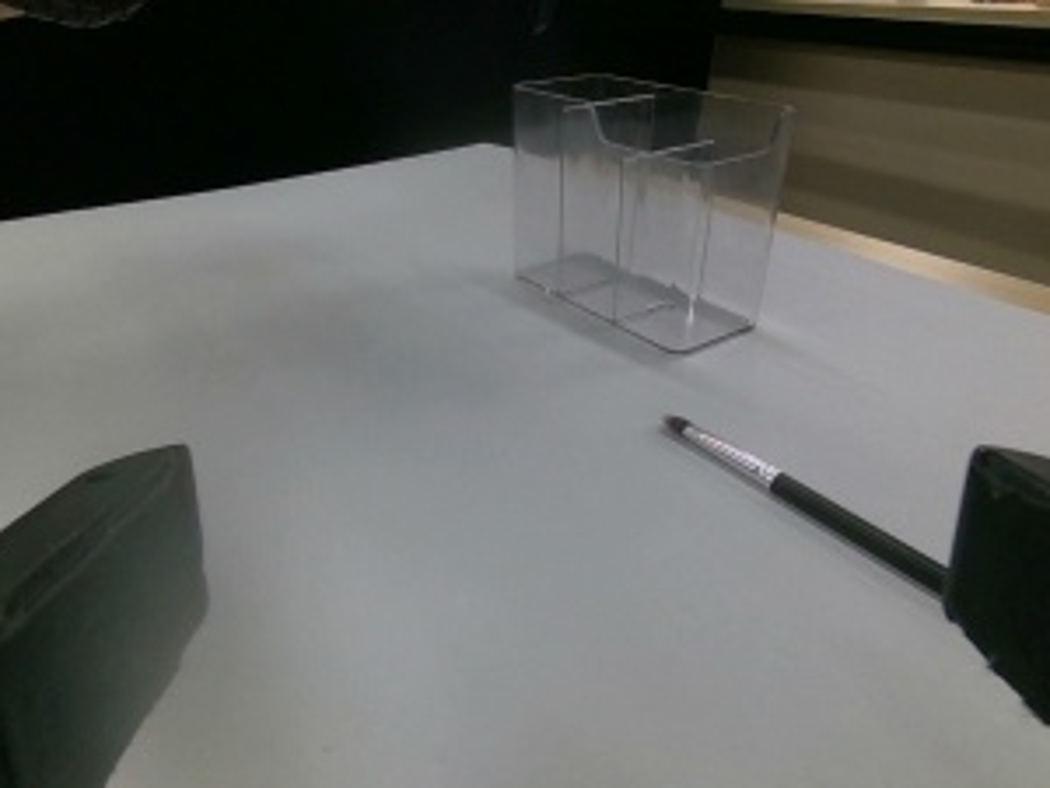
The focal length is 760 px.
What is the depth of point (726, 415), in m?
0.30
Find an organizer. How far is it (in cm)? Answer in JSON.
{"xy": [649, 162], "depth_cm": 31.4}
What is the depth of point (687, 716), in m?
0.18
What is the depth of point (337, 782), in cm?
17.1
